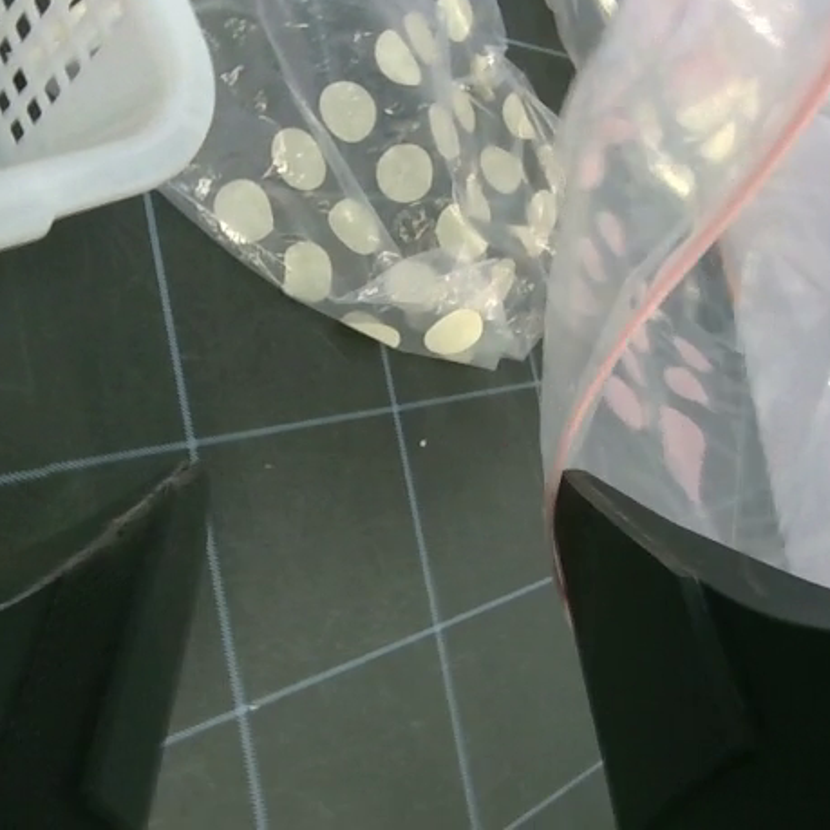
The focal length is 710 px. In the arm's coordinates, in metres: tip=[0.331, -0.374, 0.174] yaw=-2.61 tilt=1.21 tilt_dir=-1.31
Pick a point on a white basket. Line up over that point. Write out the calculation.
White basket: pixel (58, 114)
Spot straight below the gripper: (148, 530)
Gap right in the picture ≈ -0.056 m
Gap up in the picture ≈ 0.126 m
Picture right, in the arm's axes = (cos(yaw), sin(yaw)) = (cos(-2.61), sin(-2.61)) = (-0.862, -0.507)
Picture up, in the arm's axes = (-sin(yaw), cos(yaw)) = (0.507, -0.862)
Move = gap right × picture right + gap up × picture up = -0.056 × (-0.862, -0.507) + 0.126 × (0.507, -0.862) = (0.112, -0.080) m
Goal = tip + move = (0.331, -0.374) + (0.112, -0.080) = (0.443, -0.454) m
Length of the move = √(0.112² + (-0.080)²) = 0.138 m
Lined up before the move (within 0.02 m)? 0.138 ≥ 0.02, so no
